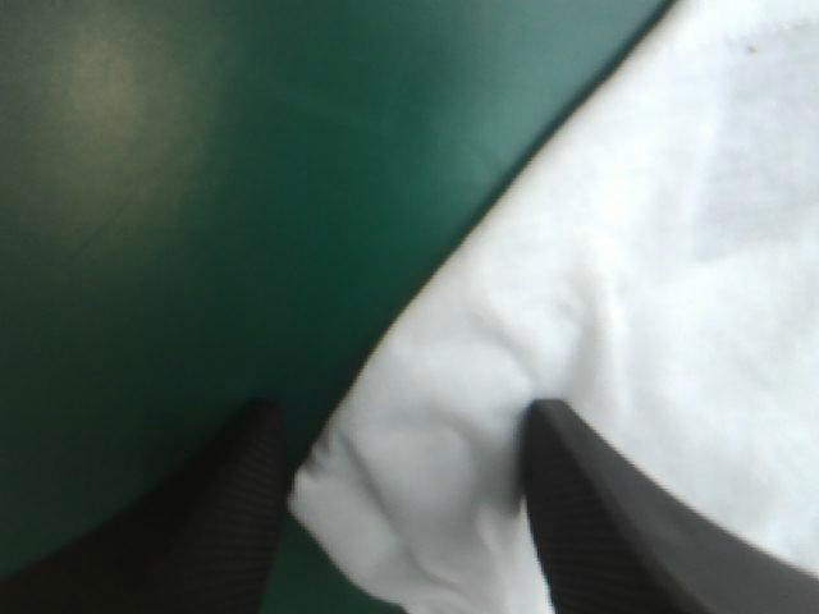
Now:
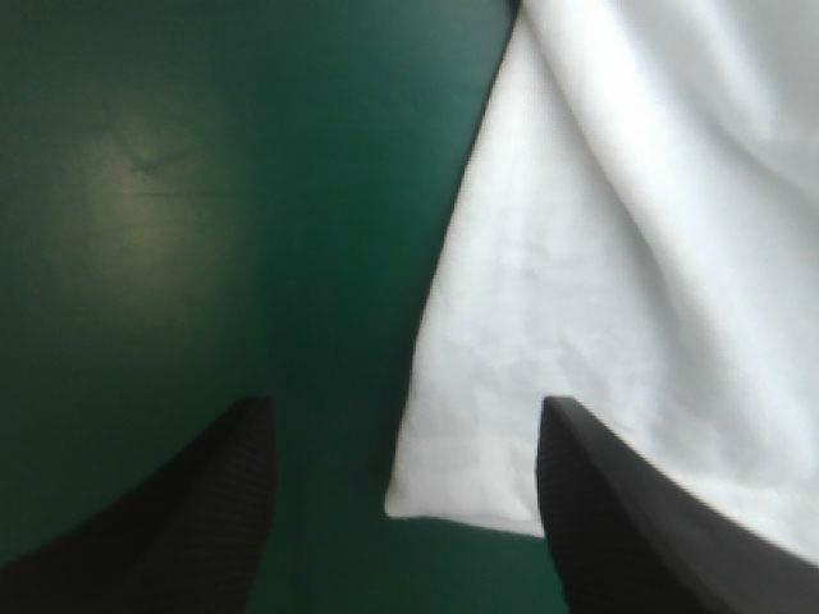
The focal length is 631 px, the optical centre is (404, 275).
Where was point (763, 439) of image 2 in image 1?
out of view
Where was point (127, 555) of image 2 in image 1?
on the gripper
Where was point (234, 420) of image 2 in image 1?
on the gripper
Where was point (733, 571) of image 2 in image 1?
on the gripper
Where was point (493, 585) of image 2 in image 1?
out of view
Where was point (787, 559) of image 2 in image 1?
on the gripper
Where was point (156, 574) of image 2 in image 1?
on the gripper
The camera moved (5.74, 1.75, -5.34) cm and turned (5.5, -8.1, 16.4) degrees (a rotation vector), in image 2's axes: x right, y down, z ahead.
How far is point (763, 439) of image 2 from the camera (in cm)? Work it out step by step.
Same point in image 1: out of view, so can't triangulate
Depth by eye ≈ 15.5 cm
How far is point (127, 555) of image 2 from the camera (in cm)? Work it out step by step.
Same point in image 1: it moves with the camera, so can't triangulate
Depth by eye ≈ 6.8 cm
